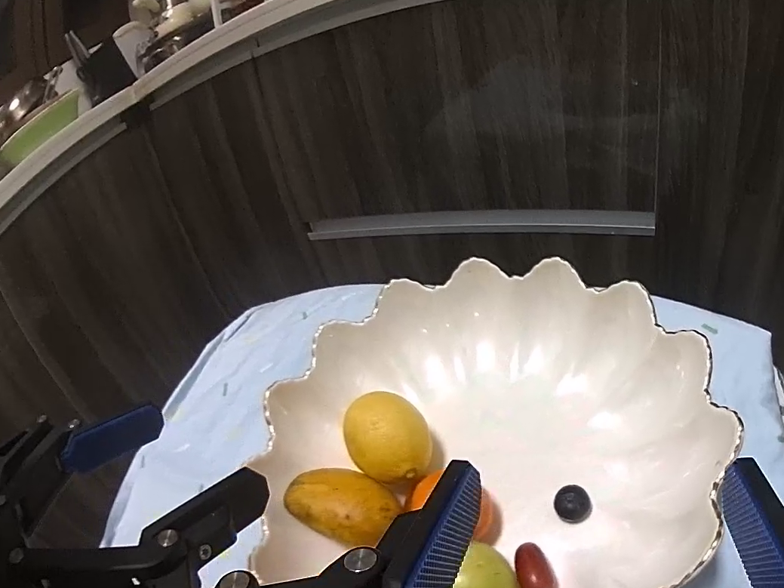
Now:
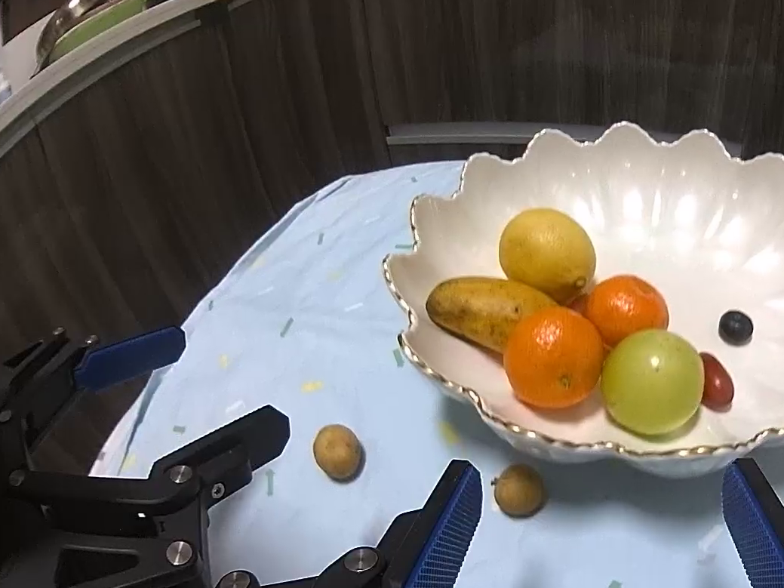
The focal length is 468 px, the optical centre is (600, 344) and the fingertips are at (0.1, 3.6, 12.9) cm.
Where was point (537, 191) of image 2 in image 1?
[390, 351]
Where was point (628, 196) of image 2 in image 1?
[481, 347]
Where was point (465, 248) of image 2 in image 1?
[320, 433]
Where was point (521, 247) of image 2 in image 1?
[354, 443]
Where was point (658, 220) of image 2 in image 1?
[516, 367]
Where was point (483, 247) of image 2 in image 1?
[336, 429]
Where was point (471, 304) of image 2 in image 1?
[313, 509]
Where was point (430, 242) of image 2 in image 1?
[284, 435]
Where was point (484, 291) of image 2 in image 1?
[322, 495]
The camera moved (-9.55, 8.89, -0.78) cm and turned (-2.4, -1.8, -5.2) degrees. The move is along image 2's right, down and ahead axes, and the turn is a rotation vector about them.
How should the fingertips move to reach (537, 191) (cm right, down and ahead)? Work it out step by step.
In image 1: (390, 351)
Lens distortion: too large to triangulate
Depth ≈ 32.7 cm
Right of the camera ≈ -4.6 cm
Down from the camera ≈ -11.2 cm
From the fingertips = (right, down, depth) − fingertips = (-4.6, -11.2, 32.7) − (0.1, 3.6, 12.9) = (-4.7, -14.8, 19.8) cm
Between the fingers? no
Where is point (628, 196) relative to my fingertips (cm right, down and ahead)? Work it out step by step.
In image 1: (481, 347)
Lens distortion: small
Without the rotation = (481, 347) rotated by (2.4, 1.8, 5.2) degrees = (497, 317)
Parallax in x = 497 − 628 = -131 px
Pixels from centre = 497 − 600 = -103 px
Depth = (focal length × move right − pixels from centre × move ahead) ÷ parallax = (468 × (-9.55) − (-103) × (-0.78)) ÷ (-131) = (-4469.4 − 80.34) ÷ (-131) = -4549.74 ÷ (-131) = 34.7 cm
Right of the camera ≈ 2.2 cm
Down from the camera ≈ -11.4 cm
From the fingertips = (right, down, depth) − fingertips = (2.2, -11.4, 34.7) − (0.1, 3.6, 12.9) = (2.1, -15.0, 21.8) cm
Between the fingers? no
